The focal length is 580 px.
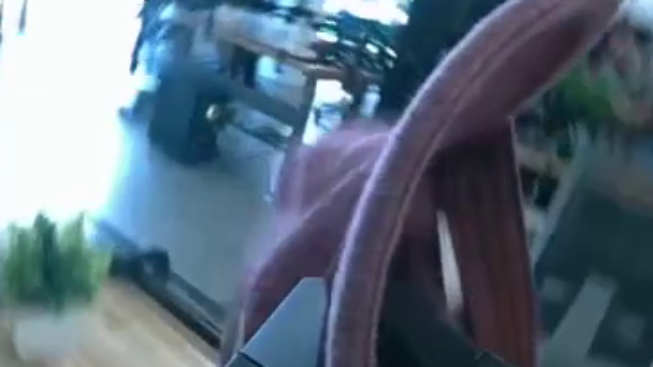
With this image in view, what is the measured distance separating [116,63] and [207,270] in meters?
1.830

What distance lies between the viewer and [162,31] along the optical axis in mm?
3761

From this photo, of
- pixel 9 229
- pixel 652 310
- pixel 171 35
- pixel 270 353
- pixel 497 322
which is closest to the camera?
pixel 270 353

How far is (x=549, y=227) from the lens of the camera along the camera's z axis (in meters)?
1.898

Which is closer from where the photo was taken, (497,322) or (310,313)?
(310,313)

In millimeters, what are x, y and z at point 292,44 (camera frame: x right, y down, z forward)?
(-218, -866, 3707)

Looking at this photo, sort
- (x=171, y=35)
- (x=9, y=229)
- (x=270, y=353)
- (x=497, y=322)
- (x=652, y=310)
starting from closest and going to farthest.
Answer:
(x=270, y=353) → (x=497, y=322) → (x=9, y=229) → (x=652, y=310) → (x=171, y=35)

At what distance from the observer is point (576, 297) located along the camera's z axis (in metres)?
1.835

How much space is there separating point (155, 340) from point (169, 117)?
3236mm

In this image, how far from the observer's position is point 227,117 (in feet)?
12.755

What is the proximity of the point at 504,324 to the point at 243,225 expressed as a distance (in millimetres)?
3106

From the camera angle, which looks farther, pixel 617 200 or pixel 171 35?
pixel 171 35

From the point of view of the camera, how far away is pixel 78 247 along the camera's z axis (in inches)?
23.21

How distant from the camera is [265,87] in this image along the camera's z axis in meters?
3.780

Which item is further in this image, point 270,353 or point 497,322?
point 497,322

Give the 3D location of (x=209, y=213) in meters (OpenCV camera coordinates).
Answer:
(-0.648, 0.165, 3.211)

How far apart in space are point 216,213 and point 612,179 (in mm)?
2063

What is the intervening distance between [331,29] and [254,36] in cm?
49.0

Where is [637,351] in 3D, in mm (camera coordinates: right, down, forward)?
(918, 498, 1739)

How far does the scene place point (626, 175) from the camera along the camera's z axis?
71.02 inches

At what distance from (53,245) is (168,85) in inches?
131.69

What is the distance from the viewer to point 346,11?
3650mm

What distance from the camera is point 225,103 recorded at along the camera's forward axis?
381.4 centimetres
